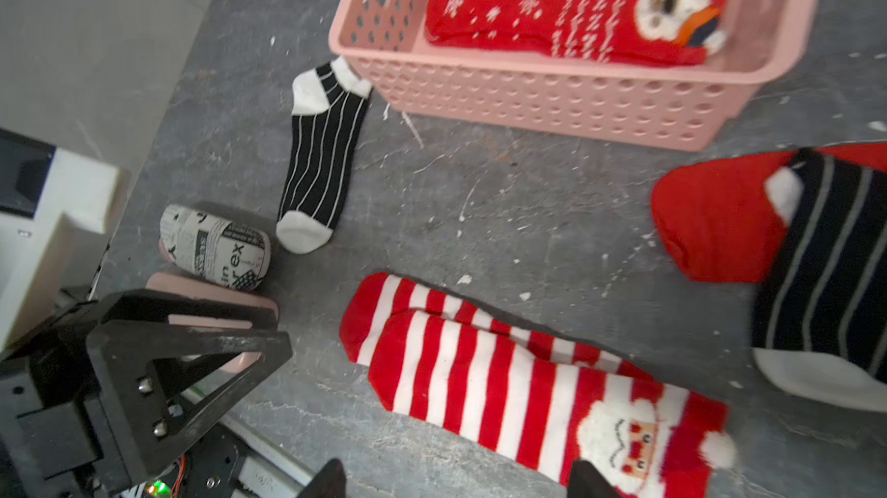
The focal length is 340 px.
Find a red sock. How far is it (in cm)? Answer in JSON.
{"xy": [550, 413], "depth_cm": 23.8}
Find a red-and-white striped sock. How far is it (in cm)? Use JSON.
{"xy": [387, 295], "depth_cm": 29.6}
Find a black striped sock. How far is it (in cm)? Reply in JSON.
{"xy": [863, 293], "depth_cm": 19.6}
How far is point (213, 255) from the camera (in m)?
0.332
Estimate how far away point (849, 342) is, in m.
0.198
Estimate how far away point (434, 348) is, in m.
0.273
